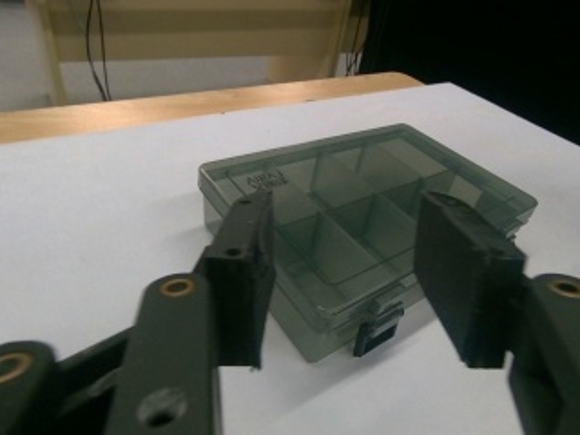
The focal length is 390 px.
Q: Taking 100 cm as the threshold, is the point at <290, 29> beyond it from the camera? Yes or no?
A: Yes
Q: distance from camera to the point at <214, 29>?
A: About 1.522 m
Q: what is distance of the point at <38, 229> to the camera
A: About 0.255 m
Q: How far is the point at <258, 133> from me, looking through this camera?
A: About 0.395 m
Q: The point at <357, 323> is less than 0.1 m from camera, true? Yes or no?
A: No
